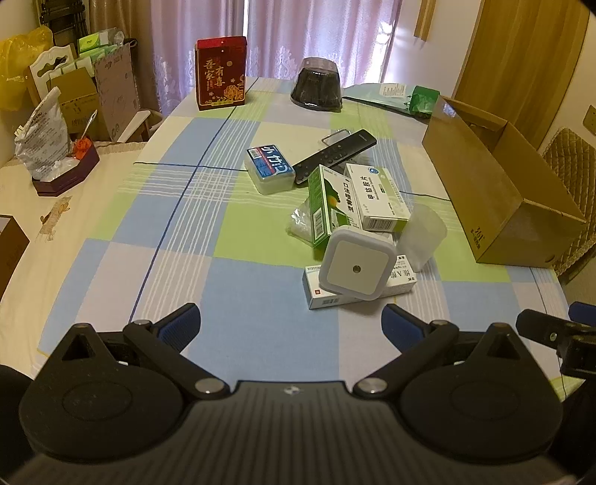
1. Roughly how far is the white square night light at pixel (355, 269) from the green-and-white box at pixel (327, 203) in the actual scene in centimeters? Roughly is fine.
About 10 cm.
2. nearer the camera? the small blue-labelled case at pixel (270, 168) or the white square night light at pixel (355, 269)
The white square night light.
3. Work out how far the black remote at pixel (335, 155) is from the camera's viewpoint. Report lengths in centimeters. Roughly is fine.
About 42 cm.
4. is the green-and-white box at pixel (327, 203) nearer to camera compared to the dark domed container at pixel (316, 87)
Yes.
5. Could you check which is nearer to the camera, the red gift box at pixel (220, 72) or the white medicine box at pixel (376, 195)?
The white medicine box.
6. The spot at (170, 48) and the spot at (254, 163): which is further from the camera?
The spot at (170, 48).
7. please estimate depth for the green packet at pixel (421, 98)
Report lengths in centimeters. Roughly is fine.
About 61 cm.
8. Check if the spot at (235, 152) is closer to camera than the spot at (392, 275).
No.
